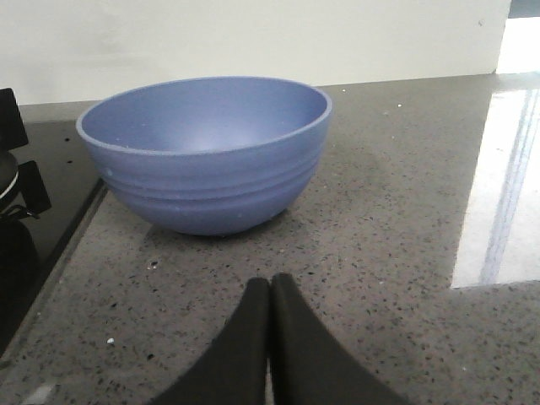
The small lighter blue bowl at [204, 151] lies to the gripper's left.
The end-effector-frame vertical offset from the gripper line to the small lighter blue bowl comes out to 2.2 centimetres up.
Projected onto the approach axis, the distance from the fingertips to the small lighter blue bowl comes to 8.8 centimetres.
